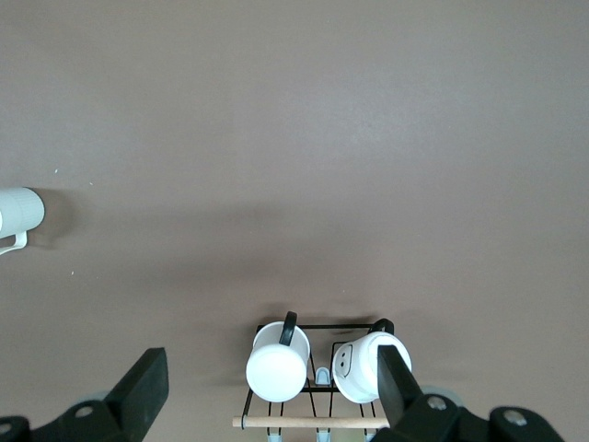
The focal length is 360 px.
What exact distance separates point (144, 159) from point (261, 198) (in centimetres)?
21.2

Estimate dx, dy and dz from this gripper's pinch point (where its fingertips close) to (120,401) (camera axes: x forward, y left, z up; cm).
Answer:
(-5.0, 4.6, 0.2)

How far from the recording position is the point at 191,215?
62.3cm

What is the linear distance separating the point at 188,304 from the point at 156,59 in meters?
0.425

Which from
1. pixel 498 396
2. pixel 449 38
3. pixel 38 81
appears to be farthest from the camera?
pixel 498 396

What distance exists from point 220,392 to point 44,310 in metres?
0.369

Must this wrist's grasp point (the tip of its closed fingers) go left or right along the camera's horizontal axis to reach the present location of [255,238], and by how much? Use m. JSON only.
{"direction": "left", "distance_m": 0.062}

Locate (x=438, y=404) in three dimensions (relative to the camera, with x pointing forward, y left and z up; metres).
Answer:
(0.102, -0.041, -0.052)

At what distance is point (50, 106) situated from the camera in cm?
59.6

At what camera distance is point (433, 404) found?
102 mm

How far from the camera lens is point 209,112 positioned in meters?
0.588

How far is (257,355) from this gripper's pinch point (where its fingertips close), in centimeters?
36.4

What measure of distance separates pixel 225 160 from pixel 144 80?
0.186 metres

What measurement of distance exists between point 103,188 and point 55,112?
146 mm

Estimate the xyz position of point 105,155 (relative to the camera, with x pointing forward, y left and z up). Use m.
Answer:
(0.609, 0.329, 0.116)

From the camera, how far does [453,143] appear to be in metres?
0.581

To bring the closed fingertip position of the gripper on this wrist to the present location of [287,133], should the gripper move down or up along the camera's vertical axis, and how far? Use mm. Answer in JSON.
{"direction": "up", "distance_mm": 207}

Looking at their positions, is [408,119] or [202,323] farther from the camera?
[202,323]

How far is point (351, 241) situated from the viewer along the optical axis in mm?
620

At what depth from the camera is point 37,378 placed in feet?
2.291

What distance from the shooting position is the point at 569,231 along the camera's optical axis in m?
0.601

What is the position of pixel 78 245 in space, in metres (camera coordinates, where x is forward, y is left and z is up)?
(0.642, 0.397, -0.042)

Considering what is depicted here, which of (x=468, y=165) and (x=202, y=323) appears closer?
(x=468, y=165)

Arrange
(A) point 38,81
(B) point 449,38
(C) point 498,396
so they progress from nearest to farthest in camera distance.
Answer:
(B) point 449,38 → (A) point 38,81 → (C) point 498,396

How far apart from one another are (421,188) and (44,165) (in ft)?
2.140

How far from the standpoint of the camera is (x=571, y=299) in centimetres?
62.4

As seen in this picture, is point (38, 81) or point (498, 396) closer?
point (38, 81)
